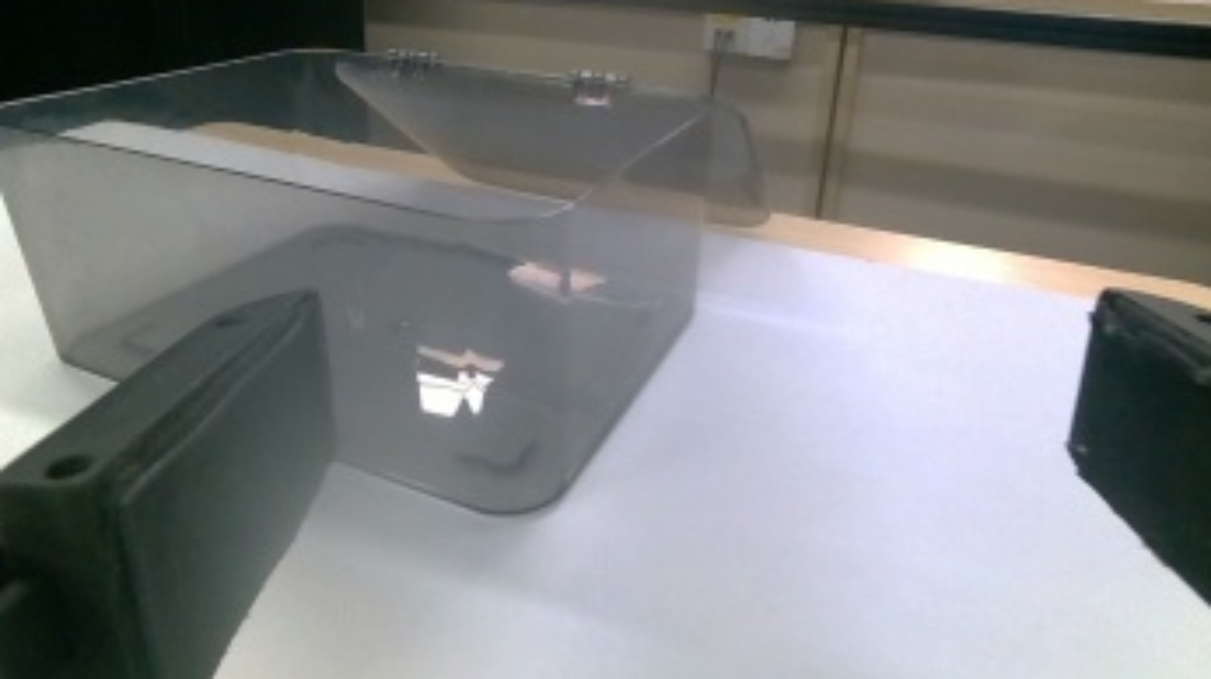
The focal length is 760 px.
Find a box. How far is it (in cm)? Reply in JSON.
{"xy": [271, 152], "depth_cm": 38.8}
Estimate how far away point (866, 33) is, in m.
1.399
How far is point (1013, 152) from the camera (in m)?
1.397
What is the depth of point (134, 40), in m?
1.431
